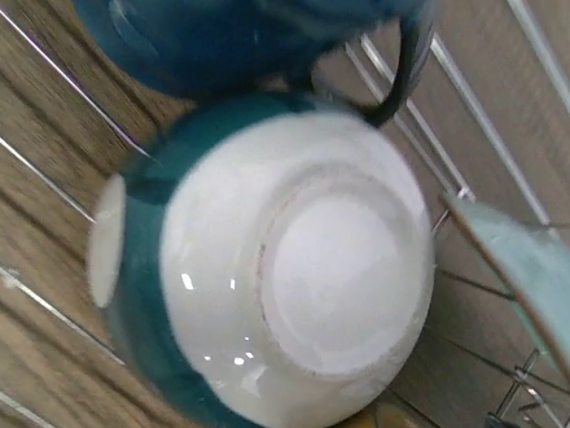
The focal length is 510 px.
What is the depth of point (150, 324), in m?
0.13
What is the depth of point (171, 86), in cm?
15.8
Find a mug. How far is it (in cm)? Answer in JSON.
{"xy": [261, 261], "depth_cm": 12.4}
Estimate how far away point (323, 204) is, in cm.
12.8
